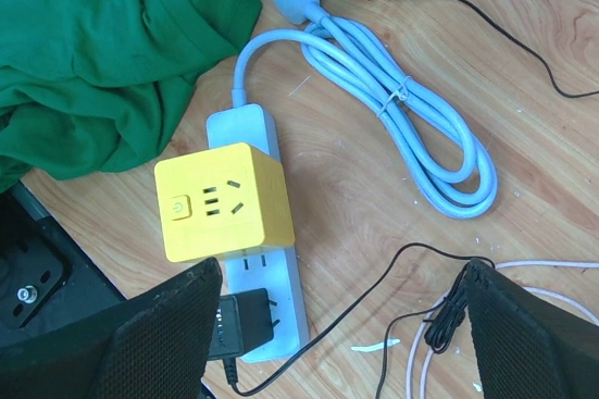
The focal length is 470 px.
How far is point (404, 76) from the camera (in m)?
0.307
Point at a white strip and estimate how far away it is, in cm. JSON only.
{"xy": [258, 125], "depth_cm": 32.1}
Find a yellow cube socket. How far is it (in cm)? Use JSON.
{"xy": [223, 201], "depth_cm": 25.7}
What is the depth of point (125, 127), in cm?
34.4
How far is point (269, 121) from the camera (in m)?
0.331
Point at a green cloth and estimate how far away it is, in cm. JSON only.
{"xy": [57, 49], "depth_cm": 34.0}
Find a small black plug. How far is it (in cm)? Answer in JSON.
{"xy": [247, 321], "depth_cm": 27.1}
